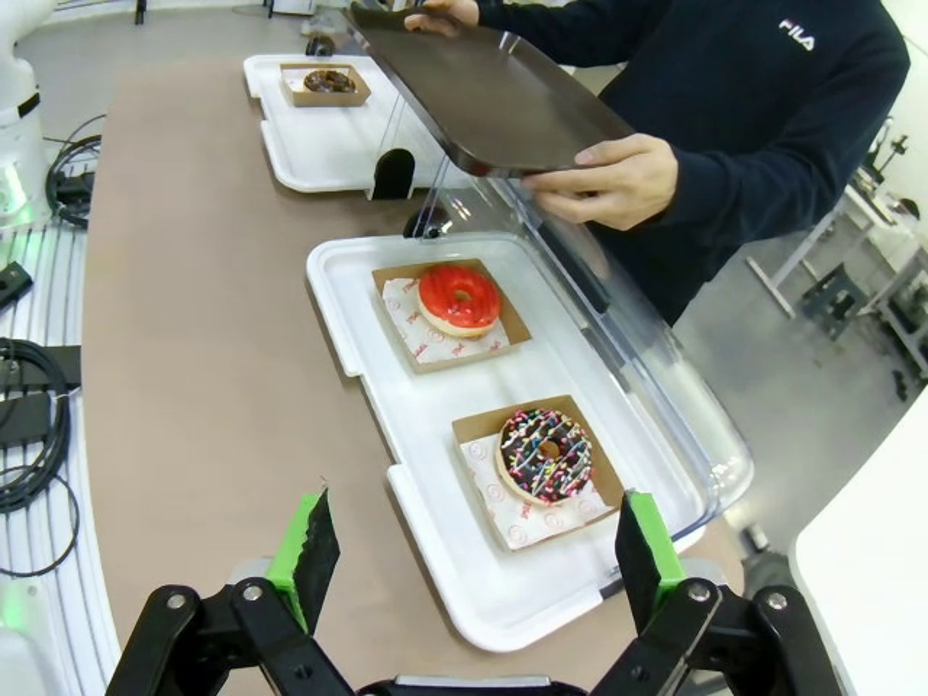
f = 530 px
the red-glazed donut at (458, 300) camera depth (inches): 22.4
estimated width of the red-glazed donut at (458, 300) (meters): 0.089
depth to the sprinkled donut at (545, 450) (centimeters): 47.4
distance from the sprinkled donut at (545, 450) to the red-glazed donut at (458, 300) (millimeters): 193
